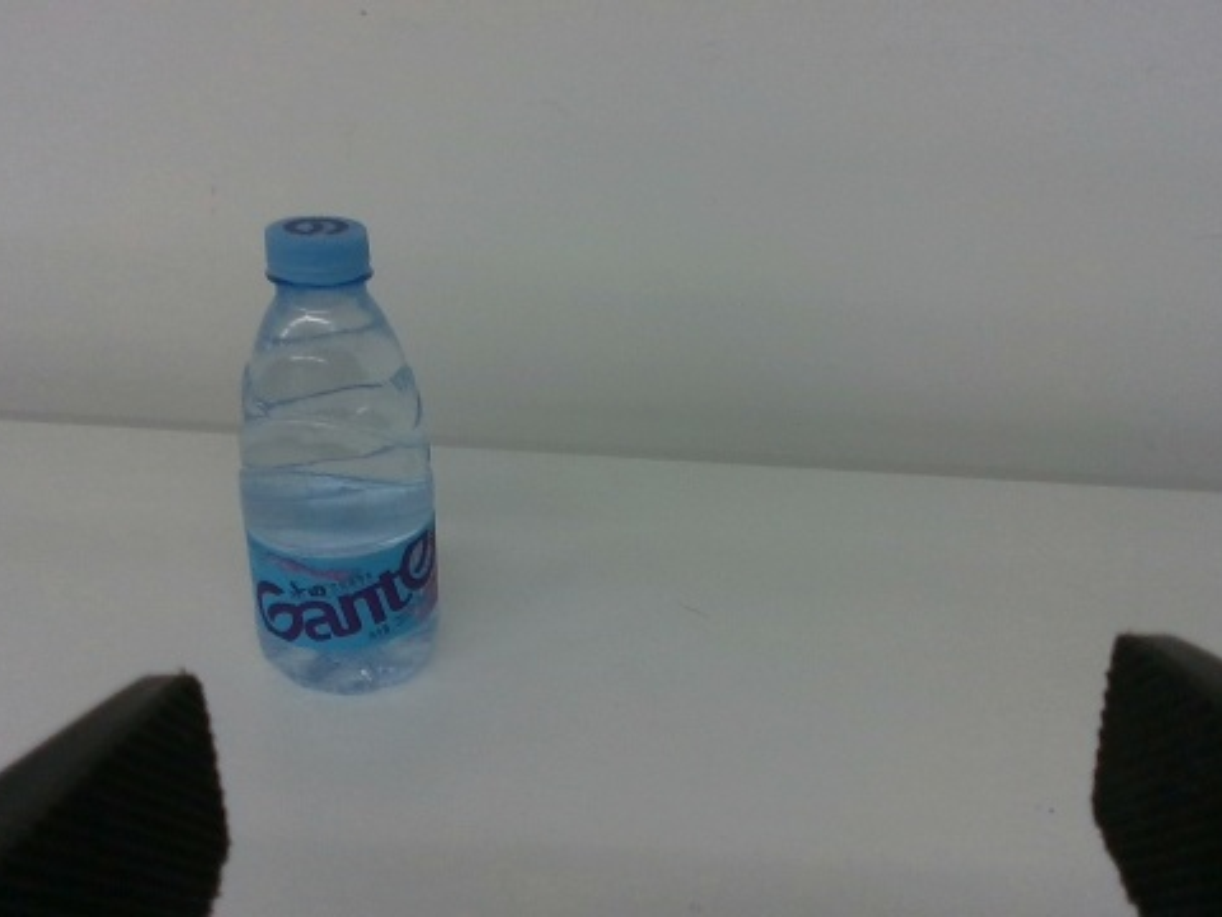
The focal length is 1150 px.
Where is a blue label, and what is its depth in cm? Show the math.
Position in the image: (339, 602)
Edges: (256, 596), (436, 586)
Span in pixels = sqrt((436 - 256)^2 + (596 - 586)^2) = 180 px
Actual span ≈ 6.5 cm
Depth = focal length * actual span / span in pixels = 1150 * 6.5 / 180 = 41.5 cm
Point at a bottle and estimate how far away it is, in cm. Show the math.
Position in the image: (332, 436)
Edges: (316, 219), (352, 691)
Span in pixels = sqrt((352 - 316)^2 + (691 - 219)^2) = 473 px
Actual span ≈ 17.0 cm
Depth = focal length * actual span / span in pixels = 1150 * 17.0 / 473 = 41.3 cm
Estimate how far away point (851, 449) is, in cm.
65.8
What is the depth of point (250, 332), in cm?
63.8
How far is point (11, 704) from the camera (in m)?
0.408
